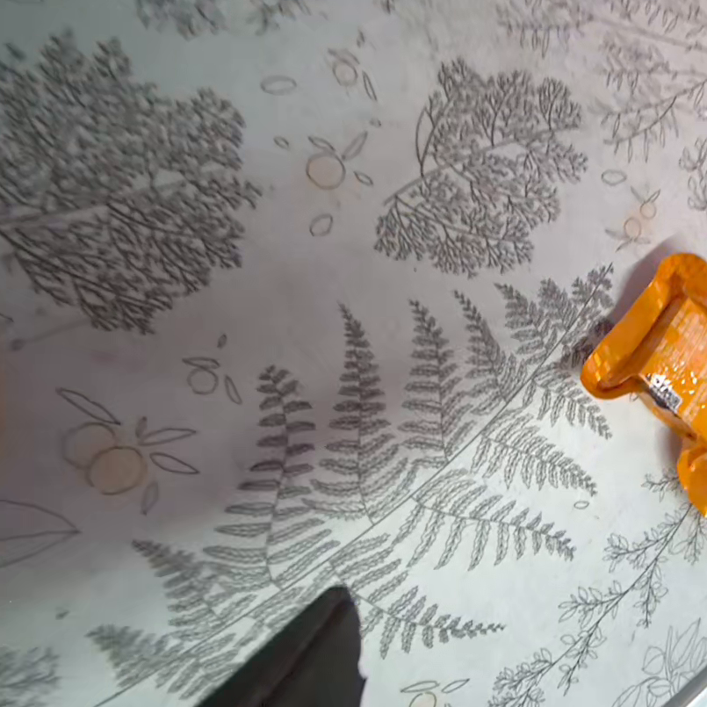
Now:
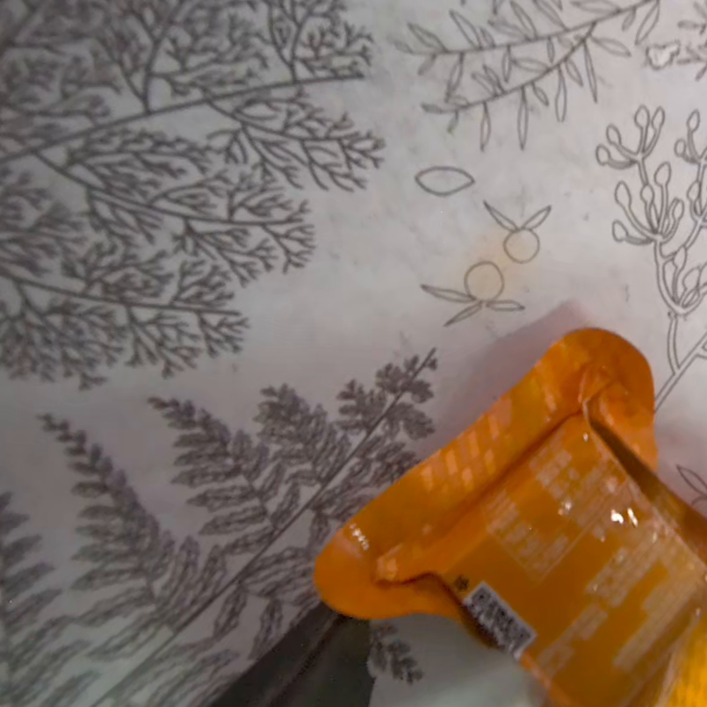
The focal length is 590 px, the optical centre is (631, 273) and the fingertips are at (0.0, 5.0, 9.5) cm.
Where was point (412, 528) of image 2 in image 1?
[610, 350]
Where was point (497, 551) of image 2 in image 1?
[661, 360]
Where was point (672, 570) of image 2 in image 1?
out of view
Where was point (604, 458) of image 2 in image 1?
[696, 315]
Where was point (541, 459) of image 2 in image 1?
[671, 316]
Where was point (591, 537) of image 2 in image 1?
[699, 353]
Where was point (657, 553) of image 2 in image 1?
out of view
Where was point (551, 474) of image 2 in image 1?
[677, 323]
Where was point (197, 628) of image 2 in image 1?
[515, 401]
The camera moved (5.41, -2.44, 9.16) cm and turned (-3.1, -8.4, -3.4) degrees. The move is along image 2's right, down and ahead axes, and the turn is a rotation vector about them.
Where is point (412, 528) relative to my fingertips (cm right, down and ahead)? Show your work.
Match in image 1: (610, 350)
Lens distortion: small
Without the rotation = (610, 350) rotated by (3.1, 8.4, 3.4) degrees = (693, 319)
Disparity in x = 693 - 412 = 281 px
Pixels from centre = 693 - 631 = 62 px
Depth = (focal length * move right - pixels from centre * move ahead) / disparity = (590 * 5.41 - 62 * 9.16) / 281 = (3191.9 - 567.92) / 281 = 2623.98 / 281 = 9.3 cm
Right of the camera ≈ -3.4 cm
Down from the camera ≈ 3.8 cm
Offset = (right, down, depth) - fingertips = (-3.4, 3.8, 9.3) - (0.0, 5.0, 9.5) = (-3.4, -1.2, -0.2) cm
Between the fingers? maybe
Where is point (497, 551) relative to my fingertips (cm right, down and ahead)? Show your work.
Match in image 1: (661, 360)
Lens distortion: small
Without the rotation = (661, 360) rotated by (3.1, 8.4, 3.4) degrees = (744, 333)
Disparity in x = 744 - 497 = 247 px
Pixels from centre = 744 - 631 = 113 px
Depth = (focal length * move right - pixels from centre * move ahead) / disparity = (590 * 5.41 - 113 * 9.16) / 247 = (3191.9 - 1035.08) / 247 = 2156.82 / 247 = 8.7 cm
Right of the camera ≈ -2.0 cm
Down from the camera ≈ 3.8 cm
Offset = (right, down, depth) - fingertips = (-2.0, 3.8, 8.7) - (0.0, 5.0, 9.5) = (-2.0, -1.2, -0.8) cm
Between the fingers? maybe
